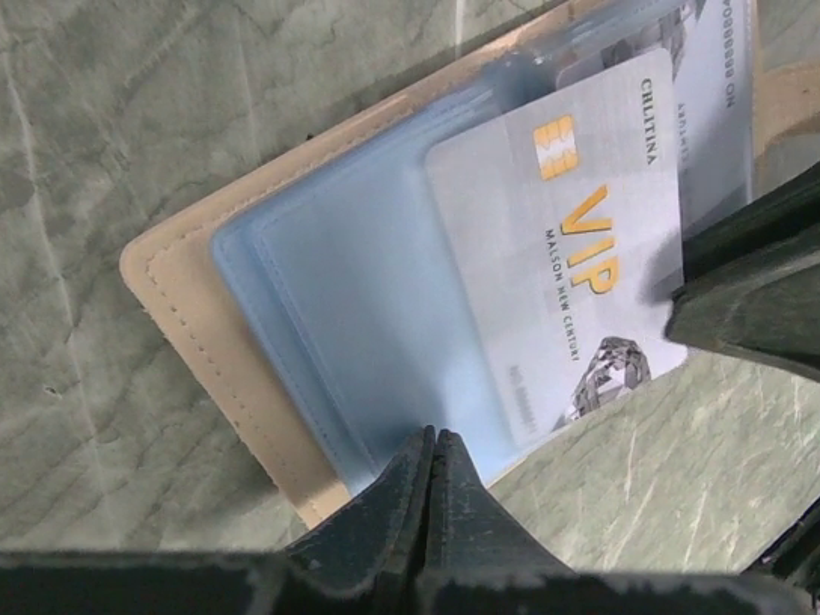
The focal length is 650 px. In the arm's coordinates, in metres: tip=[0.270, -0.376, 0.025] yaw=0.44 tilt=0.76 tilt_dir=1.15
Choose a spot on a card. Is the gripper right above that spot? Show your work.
Card: pixel (552, 180)
Going straight down, the gripper lands at: (411, 421)
Offset right in the image ≈ 0.025 m
Offset up in the image ≈ 0.057 m
Image right, in the arm's axes = (cos(yaw), sin(yaw)) = (cos(0.44), sin(0.44)) = (0.905, 0.426)
Image up, in the arm's axes = (-sin(yaw), cos(yaw)) = (-0.426, 0.905)
Move = offset right · image right + offset up · image up = 0.025 · (0.905, 0.426) + 0.057 · (-0.426, 0.905) = (-0.002, 0.062) m
New position = tip + move = (0.270, -0.376) + (-0.002, 0.062) = (0.268, -0.314) m
Length of the move = √((-0.002)² + 0.062²) = 0.062 m
Lined up (within 0.02 m)? 0.062 ≥ 0.02, so no
